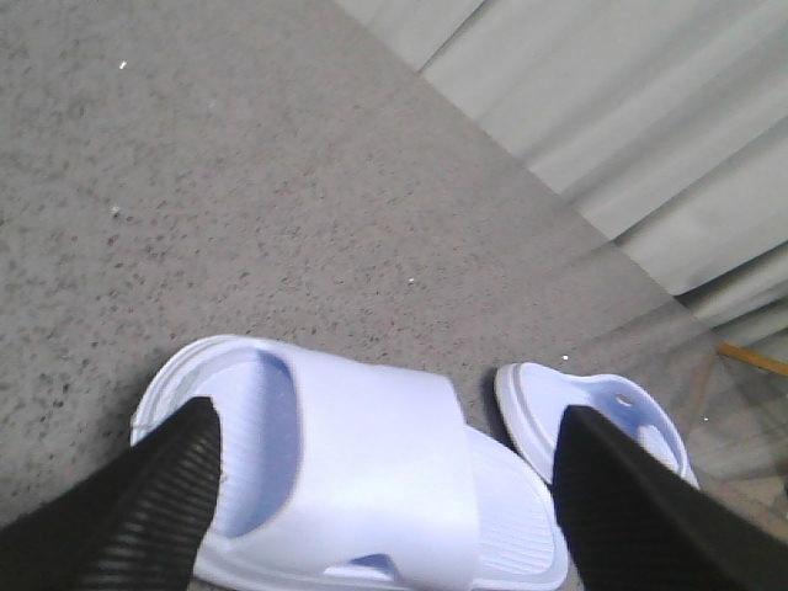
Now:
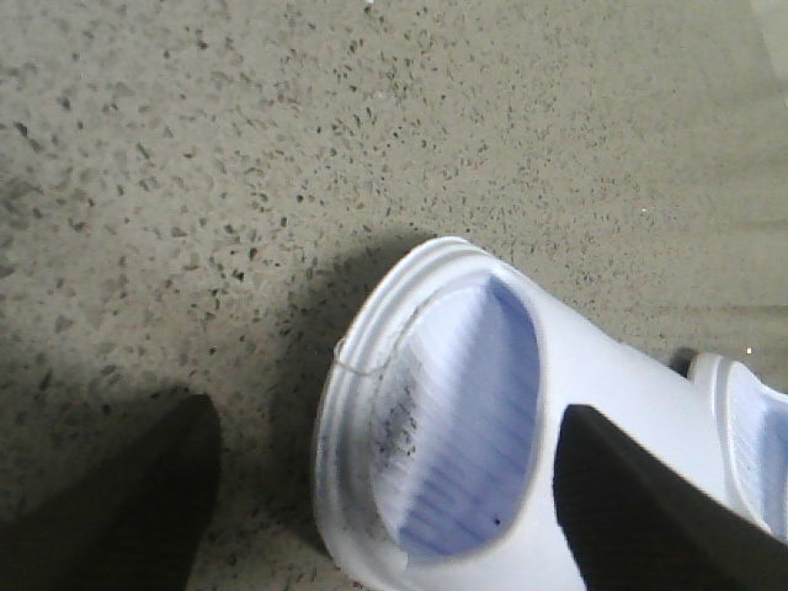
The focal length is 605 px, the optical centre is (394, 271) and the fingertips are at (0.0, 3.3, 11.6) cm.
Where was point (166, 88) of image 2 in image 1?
out of view
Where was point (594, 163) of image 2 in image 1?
[351, 259]
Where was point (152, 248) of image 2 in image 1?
out of view
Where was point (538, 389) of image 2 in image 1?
[298, 406]
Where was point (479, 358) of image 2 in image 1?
[276, 412]
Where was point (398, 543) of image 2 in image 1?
[222, 532]
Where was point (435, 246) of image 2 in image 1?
[200, 343]
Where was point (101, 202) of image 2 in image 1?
out of view
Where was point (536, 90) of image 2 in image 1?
[279, 226]
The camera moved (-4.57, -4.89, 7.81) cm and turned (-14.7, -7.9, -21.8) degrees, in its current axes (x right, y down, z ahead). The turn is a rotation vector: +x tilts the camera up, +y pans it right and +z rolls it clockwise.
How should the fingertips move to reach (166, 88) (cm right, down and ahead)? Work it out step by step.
Match in image 1: out of view, so can't triangulate
Depth: about 13.0 cm
Right of the camera = (x - centre x) * depth / focal length = (166 - 394) * 13.0 / 605 = -4.9 cm
Down from the camera = (y - centre y) * depth / focal length = (88 - 271) * 13.0 / 605 = -3.9 cm
From the fingertips = (right, down, depth) - fingertips = (-4.9, -3.9, 13.0) - (0.0, 3.3, 11.6) = (-4.9, -7.2, 1.4) cm
Would the fingertips close on that exact spot? no
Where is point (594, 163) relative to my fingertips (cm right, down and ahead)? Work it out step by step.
Match in image 1: (351, 259)
Lens distortion: small
Corrected for the turn = (351, 259) rotated by (14.7, 7.9, 21.8) degrees = (471, 103)
Parallax in x = 471 - 594 = -123 px
Pixels from centre = 471 - 394 = 77 px
Depth = (focal length * move right - pixels from centre * move ahead) / parallax = (605 * (-4.57) - 77 * 7.81) / (-123) = (-2764.85 - 601.37) / (-123) = -3366.22 / (-123) = 27.4 cm
Right of the camera = (x - centre x) * depth / focal length = (594 - 394) * 27.4 / 605 = 9.1 cm
Down from the camera = (y - centre y) * depth / focal length = (163 - 271) * 27.4 / 605 = -4.9 cm
From the fingertips = (right, down, depth) - fingertips = (9.1, -4.9, 27.4) - (0.0, 3.3, 11.6) = (9.1, -8.2, 15.8) cm
Would the fingertips close on that exact spot? no
